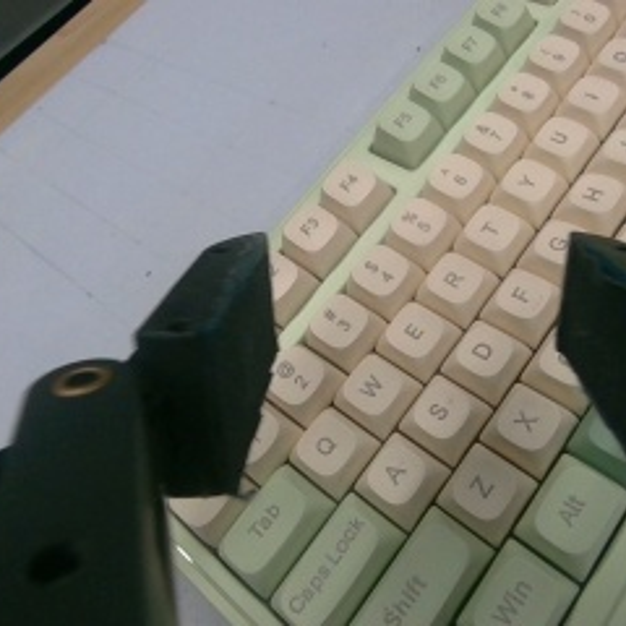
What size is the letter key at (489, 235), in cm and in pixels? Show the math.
Physical size ≈ 1.7 cm
Opposite edges: (466, 222), (518, 252)
Size in pixels = √((518 − 466)² + (252 − 222)²) = 60 px
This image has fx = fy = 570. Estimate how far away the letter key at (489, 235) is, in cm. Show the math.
Distance = focal length × physical size / size in pixels = 570 × 1.7 / 60 = 16.1 cm
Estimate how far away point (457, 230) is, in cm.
16.8
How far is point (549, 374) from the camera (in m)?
0.138
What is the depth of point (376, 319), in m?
0.158
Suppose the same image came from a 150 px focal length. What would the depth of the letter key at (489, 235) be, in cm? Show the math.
Distance = focal length × physical size / size in pixels = 150 × 1.7 / 60 = 4.2 cm
